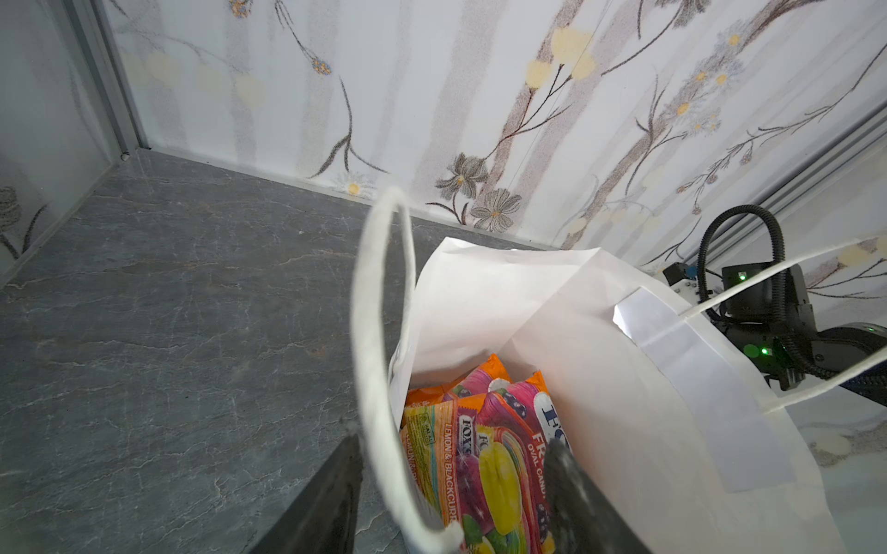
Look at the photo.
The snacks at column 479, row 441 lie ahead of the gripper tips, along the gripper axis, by 3.7 inches.
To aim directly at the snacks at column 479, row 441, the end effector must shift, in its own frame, down.
